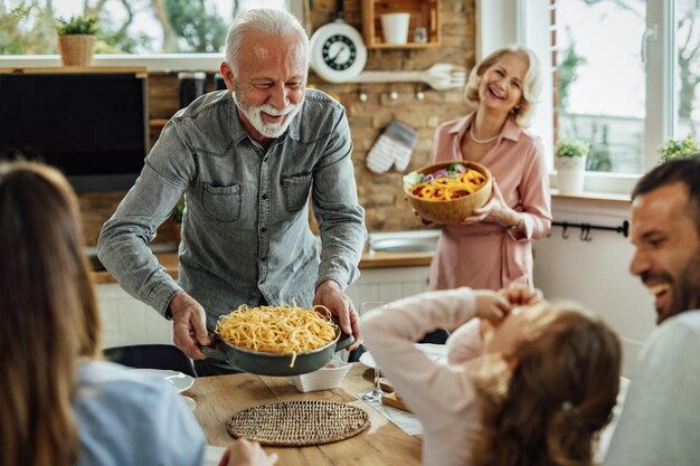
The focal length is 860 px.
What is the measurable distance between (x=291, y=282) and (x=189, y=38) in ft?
8.34

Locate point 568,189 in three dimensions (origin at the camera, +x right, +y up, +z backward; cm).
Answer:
(112, 22, -444)

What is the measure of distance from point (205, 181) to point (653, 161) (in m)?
2.37

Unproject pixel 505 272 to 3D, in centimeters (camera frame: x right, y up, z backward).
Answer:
(66, -17, -365)

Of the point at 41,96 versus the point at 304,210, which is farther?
the point at 41,96

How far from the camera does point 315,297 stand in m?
2.40

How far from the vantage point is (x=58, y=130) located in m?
4.40

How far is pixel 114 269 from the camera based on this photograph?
2416mm

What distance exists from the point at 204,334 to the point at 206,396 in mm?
252

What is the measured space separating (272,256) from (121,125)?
2.09m

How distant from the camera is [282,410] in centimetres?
210

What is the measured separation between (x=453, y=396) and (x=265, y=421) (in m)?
0.73

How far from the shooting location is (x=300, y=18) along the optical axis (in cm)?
484

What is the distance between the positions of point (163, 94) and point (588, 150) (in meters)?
2.32

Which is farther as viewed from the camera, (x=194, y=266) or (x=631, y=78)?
(x=631, y=78)

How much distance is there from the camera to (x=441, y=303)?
156cm

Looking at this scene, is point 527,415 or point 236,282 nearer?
point 527,415

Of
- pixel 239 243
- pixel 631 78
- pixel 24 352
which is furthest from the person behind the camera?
pixel 631 78

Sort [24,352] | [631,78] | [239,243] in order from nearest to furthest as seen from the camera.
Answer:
1. [24,352]
2. [239,243]
3. [631,78]

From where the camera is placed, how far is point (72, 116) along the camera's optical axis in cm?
441

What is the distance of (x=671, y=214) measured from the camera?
56.7 inches

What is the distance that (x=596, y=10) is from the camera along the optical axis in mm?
4441

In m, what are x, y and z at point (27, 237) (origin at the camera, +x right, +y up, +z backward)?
(-0.42, -0.01, -1.13)
